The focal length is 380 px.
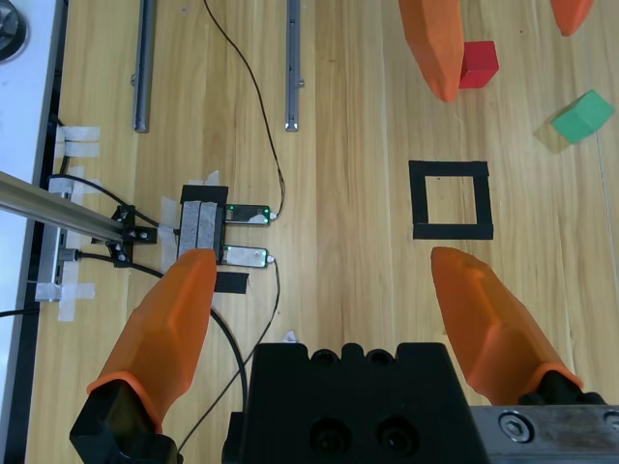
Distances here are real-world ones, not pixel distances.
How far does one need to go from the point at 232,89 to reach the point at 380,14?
229mm

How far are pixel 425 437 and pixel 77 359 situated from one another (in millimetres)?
479

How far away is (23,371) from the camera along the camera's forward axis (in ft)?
1.413

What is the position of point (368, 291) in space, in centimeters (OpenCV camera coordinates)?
(7.2, 6.2, 45.8)

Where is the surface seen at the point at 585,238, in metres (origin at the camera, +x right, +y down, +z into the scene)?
(0.352, -0.002, 0.477)

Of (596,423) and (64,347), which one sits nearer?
(596,423)

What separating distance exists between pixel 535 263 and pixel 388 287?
0.621 feet

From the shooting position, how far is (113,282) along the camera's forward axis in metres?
0.447

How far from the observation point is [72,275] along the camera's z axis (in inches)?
17.57

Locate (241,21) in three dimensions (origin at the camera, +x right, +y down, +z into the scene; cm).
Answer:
(-9.1, -29.2, 50.3)

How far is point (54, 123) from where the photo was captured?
0.476m

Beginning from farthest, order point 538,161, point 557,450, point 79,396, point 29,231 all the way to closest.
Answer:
point 538,161 > point 29,231 > point 79,396 > point 557,450

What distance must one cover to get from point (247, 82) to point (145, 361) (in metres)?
0.463

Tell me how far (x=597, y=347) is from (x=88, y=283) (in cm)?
61.8

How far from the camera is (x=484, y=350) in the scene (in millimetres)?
109

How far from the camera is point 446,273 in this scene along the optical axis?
138 millimetres

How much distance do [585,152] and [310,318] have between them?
421mm

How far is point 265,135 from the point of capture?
481 millimetres

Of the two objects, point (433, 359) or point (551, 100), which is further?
point (551, 100)

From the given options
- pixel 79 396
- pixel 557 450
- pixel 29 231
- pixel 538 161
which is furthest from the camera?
pixel 538 161

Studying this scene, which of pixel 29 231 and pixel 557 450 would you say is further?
pixel 29 231

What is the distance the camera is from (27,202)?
274mm

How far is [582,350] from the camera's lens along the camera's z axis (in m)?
0.456
